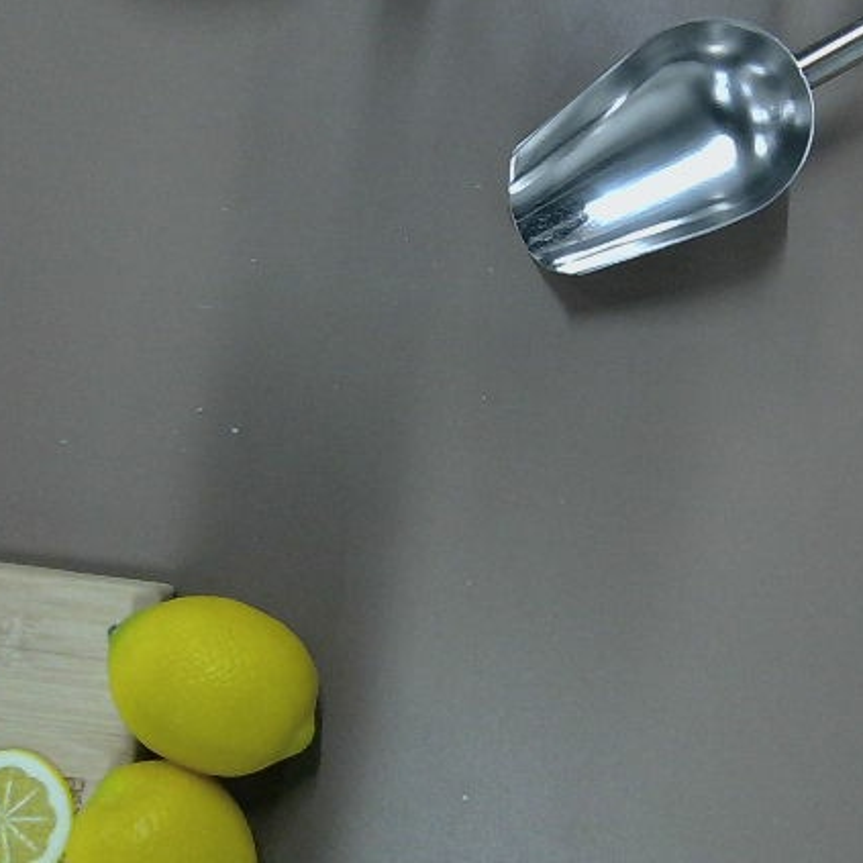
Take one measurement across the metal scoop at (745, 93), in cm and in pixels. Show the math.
Physical size ≈ 8.7 cm
Edge pixels: (712, 18), (787, 186)
Size in pixels = √((787 - 712)² + (186 - 18)²) = 184 px
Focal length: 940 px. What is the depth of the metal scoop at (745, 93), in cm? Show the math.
Depth = focal length × physical size / size in pixels = 940 × 8.7 / 184 = 44.4 cm
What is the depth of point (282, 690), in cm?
38.5
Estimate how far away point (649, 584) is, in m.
0.44
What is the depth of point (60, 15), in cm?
47.5
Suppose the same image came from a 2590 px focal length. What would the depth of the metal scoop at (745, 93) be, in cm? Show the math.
Depth = focal length × physical size / size in pixels = 2590 × 8.7 / 184 = 122.5 cm
